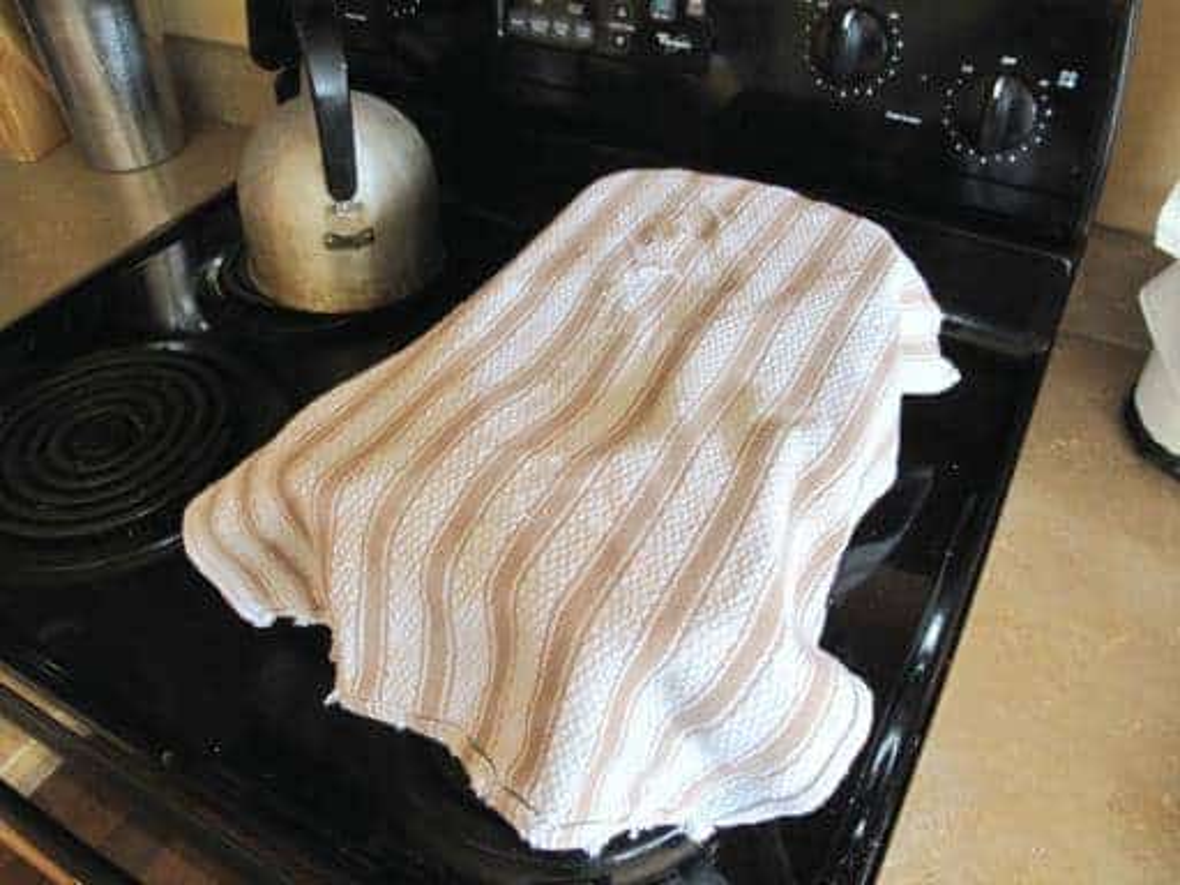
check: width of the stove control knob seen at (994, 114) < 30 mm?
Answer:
nope
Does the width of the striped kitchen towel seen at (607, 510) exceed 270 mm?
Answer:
yep
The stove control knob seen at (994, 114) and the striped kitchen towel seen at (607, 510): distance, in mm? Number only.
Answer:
461
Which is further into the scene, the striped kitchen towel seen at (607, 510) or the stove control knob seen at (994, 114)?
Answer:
stove control knob
